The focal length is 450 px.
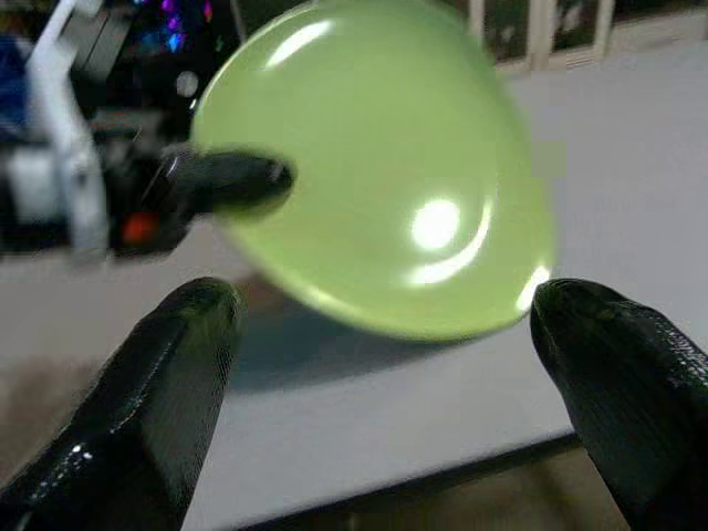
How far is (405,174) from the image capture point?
0.915 ft

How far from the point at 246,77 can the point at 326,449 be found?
0.675 ft

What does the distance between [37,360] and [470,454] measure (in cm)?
28.9

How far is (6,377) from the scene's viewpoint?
0.292 meters

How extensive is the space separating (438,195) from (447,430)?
0.144 m

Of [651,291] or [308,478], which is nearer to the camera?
[308,478]

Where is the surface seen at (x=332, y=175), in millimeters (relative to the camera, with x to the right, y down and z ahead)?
(-12, -50, 261)

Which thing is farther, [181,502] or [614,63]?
[614,63]

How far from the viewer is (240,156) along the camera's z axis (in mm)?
220

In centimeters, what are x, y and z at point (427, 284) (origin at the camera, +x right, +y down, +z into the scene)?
(4.3, 1.4, 25.8)

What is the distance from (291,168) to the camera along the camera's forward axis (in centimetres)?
23.1

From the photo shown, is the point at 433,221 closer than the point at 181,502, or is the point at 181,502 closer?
the point at 181,502

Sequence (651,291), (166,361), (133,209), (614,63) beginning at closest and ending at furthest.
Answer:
1. (166,361)
2. (133,209)
3. (651,291)
4. (614,63)

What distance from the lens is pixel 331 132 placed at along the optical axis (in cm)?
26.8

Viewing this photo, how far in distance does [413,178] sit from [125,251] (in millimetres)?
168

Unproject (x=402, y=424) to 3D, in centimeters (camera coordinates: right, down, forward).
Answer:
(2.3, 7.8, 21.3)

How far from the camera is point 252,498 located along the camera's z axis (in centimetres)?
19.6

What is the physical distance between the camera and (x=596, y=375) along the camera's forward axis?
3.01 inches

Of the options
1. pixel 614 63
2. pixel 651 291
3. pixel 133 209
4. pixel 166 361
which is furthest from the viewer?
pixel 614 63

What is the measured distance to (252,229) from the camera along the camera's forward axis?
0.748 ft

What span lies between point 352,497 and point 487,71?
0.937 ft

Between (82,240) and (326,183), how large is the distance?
0.127 metres

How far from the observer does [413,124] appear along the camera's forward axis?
0.290m
